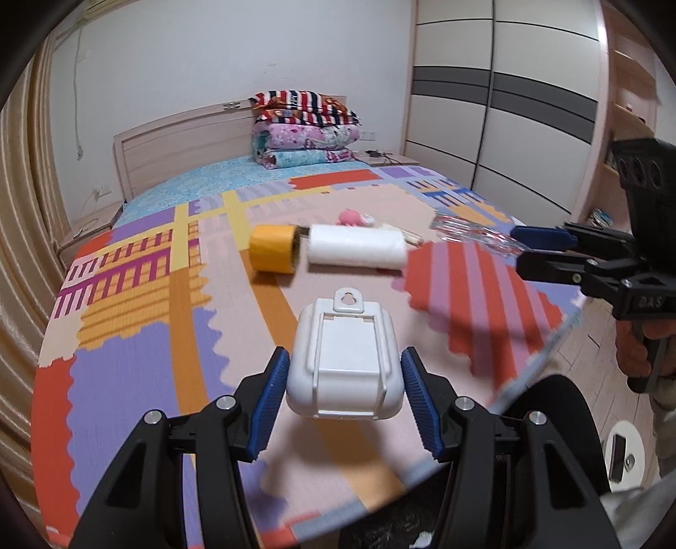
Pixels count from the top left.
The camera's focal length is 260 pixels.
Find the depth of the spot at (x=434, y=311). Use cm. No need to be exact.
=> roughly 23cm
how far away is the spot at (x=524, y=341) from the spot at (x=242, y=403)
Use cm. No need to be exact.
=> roughly 24cm
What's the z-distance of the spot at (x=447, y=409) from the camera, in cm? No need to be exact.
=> roughly 7cm
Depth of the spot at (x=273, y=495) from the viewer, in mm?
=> roughly 111mm
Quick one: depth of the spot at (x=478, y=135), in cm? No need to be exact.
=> roughly 149cm
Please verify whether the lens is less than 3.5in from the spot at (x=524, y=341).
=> no
